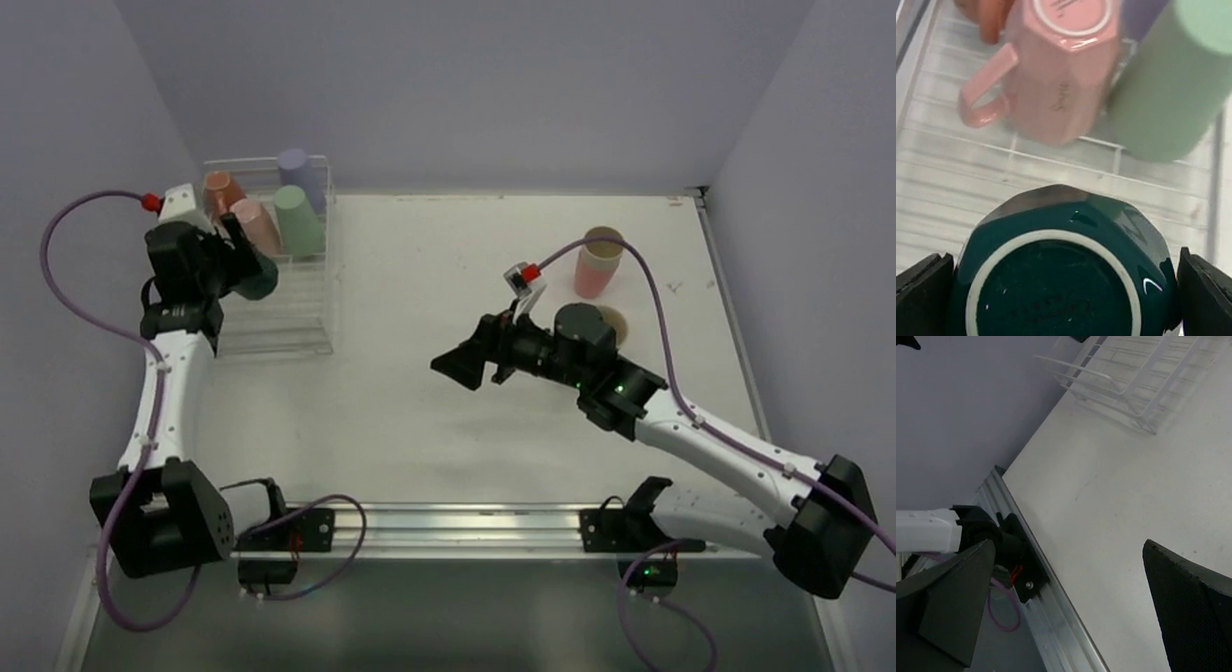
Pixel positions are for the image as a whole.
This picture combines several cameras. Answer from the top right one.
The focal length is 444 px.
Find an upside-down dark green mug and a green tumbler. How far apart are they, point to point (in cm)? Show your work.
Upside-down dark green mug: at (1058, 267), depth ≈ 12.2 cm
Green tumbler: at (1187, 68), depth ≈ 26.7 cm
Gap across the image ≈ 12.3 cm
Depth gap = 26.7 - 12.2 = 14.5 cm
Total distance = √(gap across the image² + depth gap²) = √(12.3² + 14.5²) = 19.0 cm
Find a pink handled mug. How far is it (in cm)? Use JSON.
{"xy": [1058, 51], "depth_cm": 25.7}
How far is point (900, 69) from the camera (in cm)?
39.6
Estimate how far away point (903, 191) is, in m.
0.369
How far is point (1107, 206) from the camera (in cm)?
13.3
